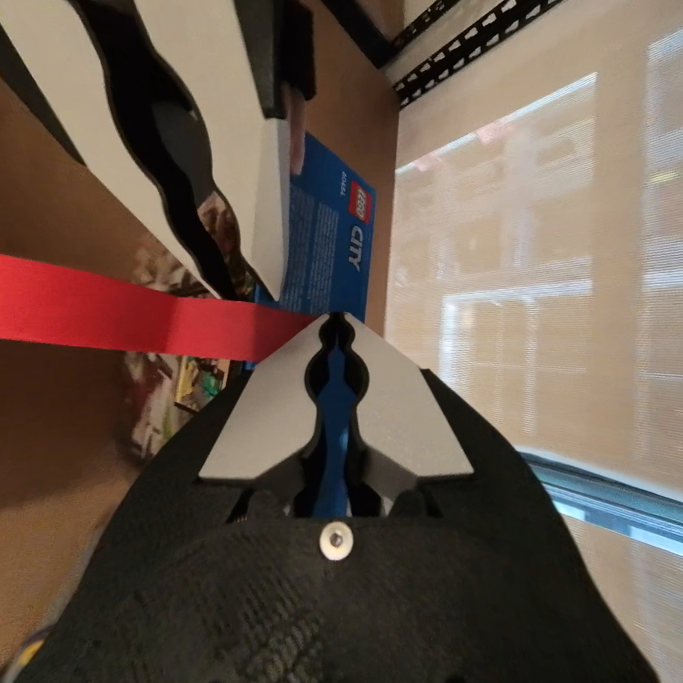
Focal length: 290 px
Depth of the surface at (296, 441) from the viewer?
72 mm
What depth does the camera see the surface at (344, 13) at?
541 mm
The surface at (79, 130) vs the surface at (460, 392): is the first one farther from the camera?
nope
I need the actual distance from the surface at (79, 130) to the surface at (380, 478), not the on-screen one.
135 mm
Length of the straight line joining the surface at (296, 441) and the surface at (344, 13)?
797 mm
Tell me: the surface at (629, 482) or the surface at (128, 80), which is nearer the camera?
the surface at (128, 80)
